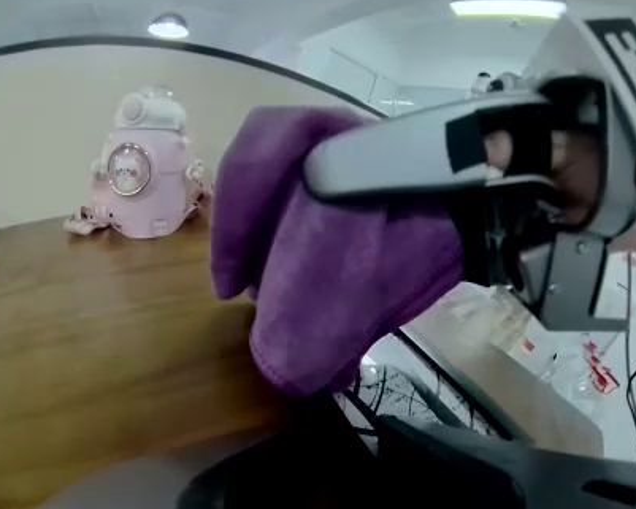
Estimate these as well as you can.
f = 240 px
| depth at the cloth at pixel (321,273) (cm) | 12.2 |
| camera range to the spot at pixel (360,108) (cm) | 51.4 |
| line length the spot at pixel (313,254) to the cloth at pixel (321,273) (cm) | 1.1 |
